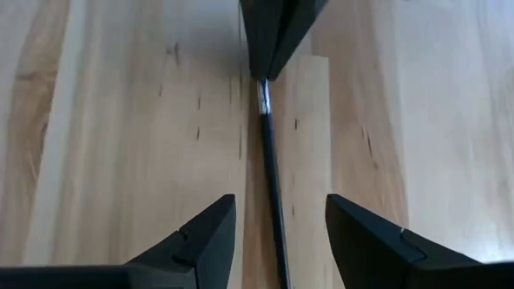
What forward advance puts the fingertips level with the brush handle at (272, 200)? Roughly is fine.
Approximately 0.02 m

